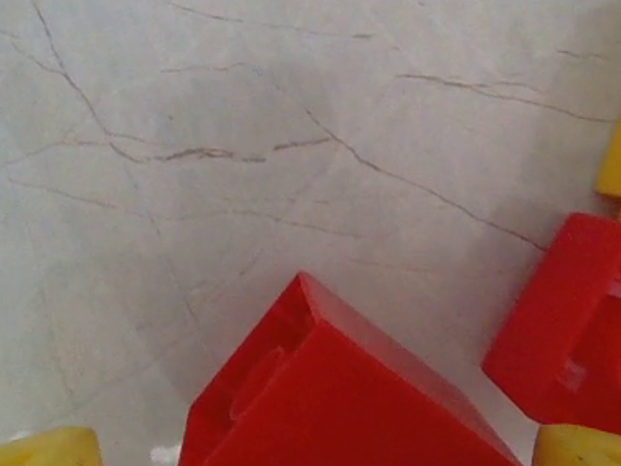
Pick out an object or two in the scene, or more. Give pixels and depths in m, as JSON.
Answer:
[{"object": "tilted red lego", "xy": [346, 461], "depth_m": 0.083}]

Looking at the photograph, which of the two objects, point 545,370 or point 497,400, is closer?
point 545,370

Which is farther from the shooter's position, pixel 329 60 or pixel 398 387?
pixel 329 60

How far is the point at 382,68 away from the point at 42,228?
62mm

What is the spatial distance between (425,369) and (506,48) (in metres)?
0.06

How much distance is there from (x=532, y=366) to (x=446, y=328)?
0.060ft

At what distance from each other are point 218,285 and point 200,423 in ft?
0.07

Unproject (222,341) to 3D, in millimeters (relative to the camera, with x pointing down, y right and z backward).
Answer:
(18, -15, -112)

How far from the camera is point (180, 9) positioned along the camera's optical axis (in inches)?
4.05

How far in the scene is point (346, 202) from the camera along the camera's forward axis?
0.362ft

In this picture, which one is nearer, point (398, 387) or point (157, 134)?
point (398, 387)

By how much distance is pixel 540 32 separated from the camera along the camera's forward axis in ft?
0.36

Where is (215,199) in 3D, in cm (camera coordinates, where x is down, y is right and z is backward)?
(-0.6, -1.6, -10.8)

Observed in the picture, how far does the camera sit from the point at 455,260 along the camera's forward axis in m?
0.11

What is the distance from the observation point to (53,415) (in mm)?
111

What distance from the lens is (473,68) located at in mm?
109

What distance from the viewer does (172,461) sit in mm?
114

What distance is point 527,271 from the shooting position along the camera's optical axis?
115 millimetres
